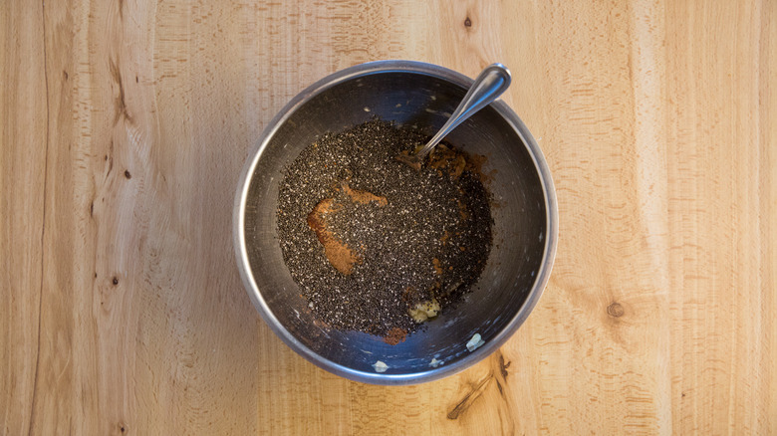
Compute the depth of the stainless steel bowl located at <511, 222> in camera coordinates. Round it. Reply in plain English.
Approximately 42 cm.
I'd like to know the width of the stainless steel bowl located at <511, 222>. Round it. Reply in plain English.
25 cm wide.
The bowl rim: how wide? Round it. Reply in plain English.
The bowl rim: about 22 cm.
